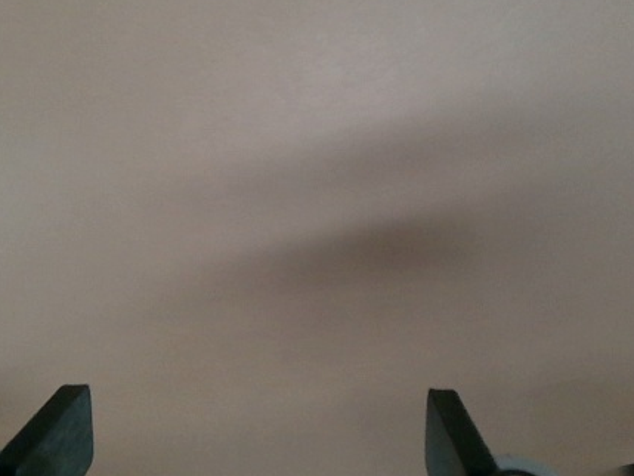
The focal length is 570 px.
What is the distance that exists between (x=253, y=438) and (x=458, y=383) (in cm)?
17.9

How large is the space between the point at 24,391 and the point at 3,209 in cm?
16.6

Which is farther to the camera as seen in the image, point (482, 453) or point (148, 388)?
point (148, 388)

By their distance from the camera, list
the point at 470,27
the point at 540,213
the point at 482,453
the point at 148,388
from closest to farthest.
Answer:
the point at 482,453, the point at 470,27, the point at 540,213, the point at 148,388

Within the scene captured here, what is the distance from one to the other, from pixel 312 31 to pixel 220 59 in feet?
0.241

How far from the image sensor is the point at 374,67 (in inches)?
16.40

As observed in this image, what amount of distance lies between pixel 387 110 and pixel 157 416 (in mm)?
326

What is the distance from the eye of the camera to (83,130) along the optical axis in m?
0.453

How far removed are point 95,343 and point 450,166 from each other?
0.333 meters

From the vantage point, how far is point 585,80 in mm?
402

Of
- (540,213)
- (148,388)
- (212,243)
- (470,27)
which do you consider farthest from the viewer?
(148,388)

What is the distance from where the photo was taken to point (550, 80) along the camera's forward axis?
1.329ft

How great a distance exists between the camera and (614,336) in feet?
1.457

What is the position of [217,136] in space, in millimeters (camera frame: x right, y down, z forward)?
(-78, -80, 442)

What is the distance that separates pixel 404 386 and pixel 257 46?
0.292 m

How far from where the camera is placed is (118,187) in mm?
461

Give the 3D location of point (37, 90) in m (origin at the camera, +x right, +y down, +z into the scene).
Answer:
(-0.227, -0.120, 0.450)

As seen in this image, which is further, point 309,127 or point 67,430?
point 309,127

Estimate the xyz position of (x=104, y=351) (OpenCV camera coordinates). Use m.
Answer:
(-0.185, 0.097, 0.498)

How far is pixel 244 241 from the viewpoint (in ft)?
1.509

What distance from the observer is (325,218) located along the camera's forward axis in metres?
0.448

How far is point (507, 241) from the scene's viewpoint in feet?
1.431

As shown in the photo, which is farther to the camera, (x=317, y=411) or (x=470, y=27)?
(x=317, y=411)
